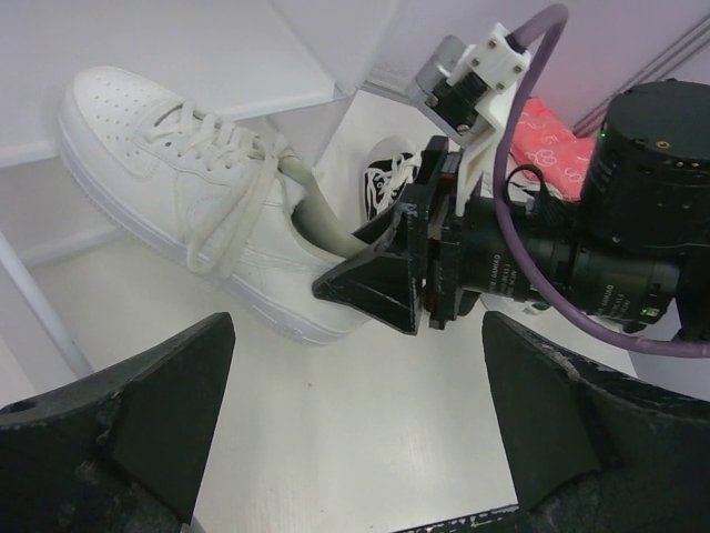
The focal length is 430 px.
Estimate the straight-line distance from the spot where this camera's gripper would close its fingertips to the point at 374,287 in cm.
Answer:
13.2

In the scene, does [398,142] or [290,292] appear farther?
[398,142]

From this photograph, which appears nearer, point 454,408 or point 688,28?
point 454,408

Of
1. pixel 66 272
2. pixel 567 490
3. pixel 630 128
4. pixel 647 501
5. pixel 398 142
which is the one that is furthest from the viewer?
pixel 398 142

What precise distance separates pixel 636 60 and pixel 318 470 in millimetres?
985

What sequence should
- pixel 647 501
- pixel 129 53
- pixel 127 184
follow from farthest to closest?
pixel 129 53 > pixel 127 184 > pixel 647 501

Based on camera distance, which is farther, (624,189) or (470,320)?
(470,320)

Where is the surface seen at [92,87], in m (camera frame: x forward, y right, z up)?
(0.285, -0.179, 0.119)

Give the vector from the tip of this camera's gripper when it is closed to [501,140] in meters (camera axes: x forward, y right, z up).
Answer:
(0.060, 0.070, 0.080)

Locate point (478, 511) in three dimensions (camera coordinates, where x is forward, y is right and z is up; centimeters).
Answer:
(53.1, 14.4, -30.4)

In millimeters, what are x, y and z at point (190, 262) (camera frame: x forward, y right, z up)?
(295, -117, 2)

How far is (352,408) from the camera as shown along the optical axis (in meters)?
0.51

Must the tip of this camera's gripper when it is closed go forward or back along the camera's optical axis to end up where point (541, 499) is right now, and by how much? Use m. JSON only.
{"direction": "back", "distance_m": 0.049}

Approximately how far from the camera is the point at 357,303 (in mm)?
298

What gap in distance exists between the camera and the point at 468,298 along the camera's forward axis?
0.29 metres

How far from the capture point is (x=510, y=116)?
198 millimetres

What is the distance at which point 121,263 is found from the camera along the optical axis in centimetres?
46.2

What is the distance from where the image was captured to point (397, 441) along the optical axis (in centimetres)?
52.1

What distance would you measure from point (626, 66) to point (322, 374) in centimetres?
89.6

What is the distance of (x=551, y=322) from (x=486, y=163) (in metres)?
0.63

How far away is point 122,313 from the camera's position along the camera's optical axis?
0.44m

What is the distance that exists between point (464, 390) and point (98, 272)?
18.73 inches

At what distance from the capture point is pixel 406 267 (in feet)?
0.84

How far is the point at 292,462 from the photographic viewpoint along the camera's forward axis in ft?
1.49

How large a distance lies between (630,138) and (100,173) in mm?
296

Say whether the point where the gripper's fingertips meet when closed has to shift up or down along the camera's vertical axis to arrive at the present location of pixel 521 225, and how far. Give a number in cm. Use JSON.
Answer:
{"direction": "up", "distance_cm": 4.0}

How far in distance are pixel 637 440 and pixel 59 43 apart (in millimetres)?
478
